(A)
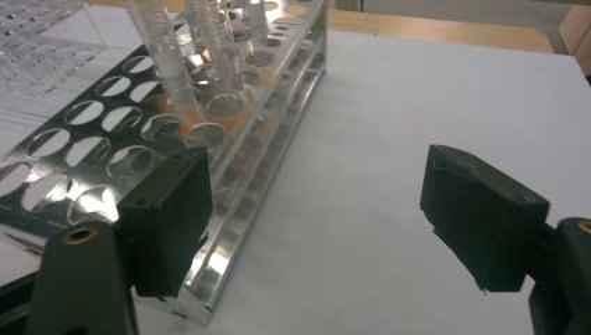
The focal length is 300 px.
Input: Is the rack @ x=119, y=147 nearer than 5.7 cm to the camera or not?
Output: No.
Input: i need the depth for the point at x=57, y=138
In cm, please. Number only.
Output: 14.4
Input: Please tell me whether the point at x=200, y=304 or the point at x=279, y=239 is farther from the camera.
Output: point at x=279, y=239
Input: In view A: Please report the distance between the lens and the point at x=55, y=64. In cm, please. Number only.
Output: 25.5
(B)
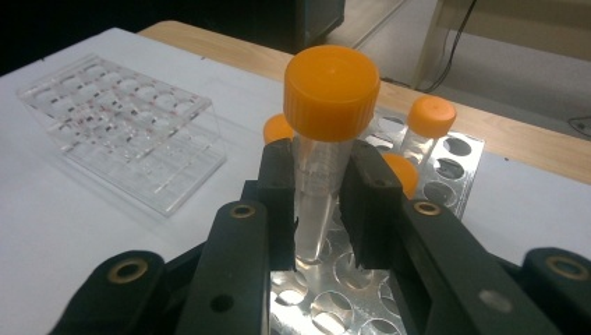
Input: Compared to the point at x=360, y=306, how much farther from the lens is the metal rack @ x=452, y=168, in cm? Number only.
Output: 5.6
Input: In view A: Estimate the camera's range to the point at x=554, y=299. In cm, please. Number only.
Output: 6.4
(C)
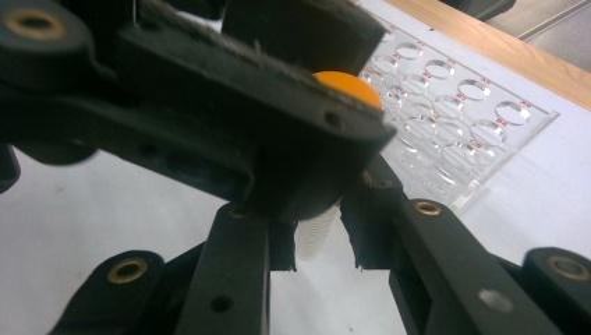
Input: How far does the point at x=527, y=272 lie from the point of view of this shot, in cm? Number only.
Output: 6.7
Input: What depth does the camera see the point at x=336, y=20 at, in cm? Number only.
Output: 7.5
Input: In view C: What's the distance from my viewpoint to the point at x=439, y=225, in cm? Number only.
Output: 7.6
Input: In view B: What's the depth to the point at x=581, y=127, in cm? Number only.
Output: 138.2
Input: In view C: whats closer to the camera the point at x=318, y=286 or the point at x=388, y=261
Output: point at x=388, y=261
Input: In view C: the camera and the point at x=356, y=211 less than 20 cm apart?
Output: Yes.
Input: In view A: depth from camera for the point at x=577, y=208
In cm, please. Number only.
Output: 19.4
